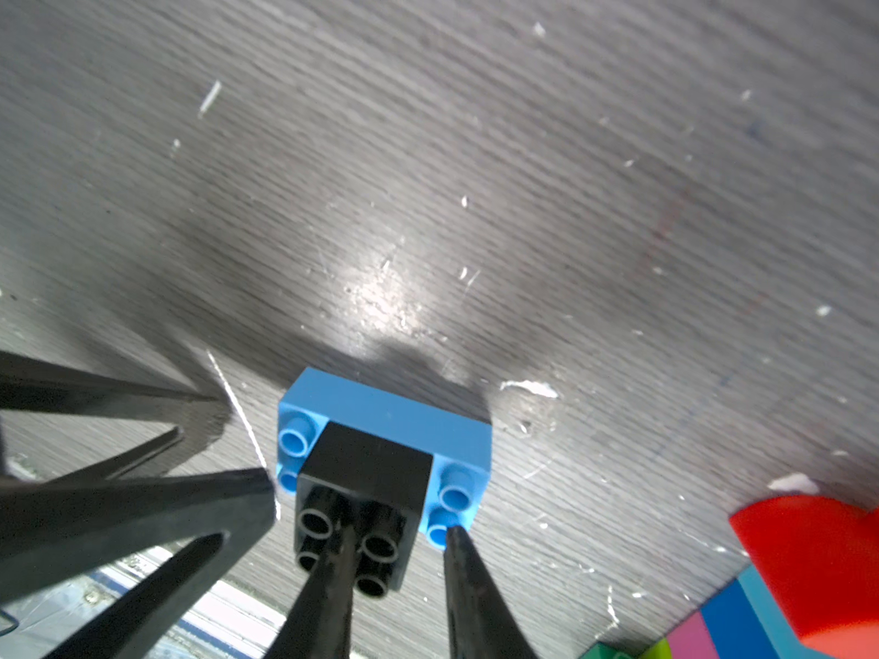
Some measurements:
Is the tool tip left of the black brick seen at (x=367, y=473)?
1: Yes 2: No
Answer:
2: No
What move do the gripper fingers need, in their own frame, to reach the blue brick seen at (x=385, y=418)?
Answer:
Left 0.7 cm, then up 1.9 cm, then forward 2.3 cm
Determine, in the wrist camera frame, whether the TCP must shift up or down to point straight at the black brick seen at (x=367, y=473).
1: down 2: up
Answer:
2: up
